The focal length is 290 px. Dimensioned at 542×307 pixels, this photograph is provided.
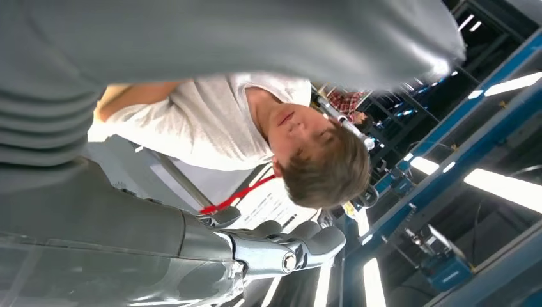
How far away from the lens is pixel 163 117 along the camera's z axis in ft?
2.006

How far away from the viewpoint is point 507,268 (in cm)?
196.2

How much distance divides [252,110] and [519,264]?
2.340 m

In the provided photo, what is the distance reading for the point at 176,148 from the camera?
2.034 feet

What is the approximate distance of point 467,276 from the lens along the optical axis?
6.387 ft

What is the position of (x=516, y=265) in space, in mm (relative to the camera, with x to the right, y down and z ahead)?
(1683, 779, 1950)

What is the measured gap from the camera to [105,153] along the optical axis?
1.530m

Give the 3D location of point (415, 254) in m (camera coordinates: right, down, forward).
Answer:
(1.087, 0.777, 2.143)

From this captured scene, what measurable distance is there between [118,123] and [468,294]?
247.2 centimetres

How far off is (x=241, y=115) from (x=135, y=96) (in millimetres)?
229

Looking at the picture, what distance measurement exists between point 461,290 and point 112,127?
2.459 metres

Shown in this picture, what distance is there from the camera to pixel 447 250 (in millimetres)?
2000

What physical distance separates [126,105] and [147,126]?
2.53 inches

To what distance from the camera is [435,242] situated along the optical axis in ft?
6.651

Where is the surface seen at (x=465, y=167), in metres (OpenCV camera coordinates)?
(2.524, 0.198, 3.691)

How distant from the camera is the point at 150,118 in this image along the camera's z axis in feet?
1.978

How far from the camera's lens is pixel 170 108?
0.629m

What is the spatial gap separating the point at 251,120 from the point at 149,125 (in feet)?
0.711
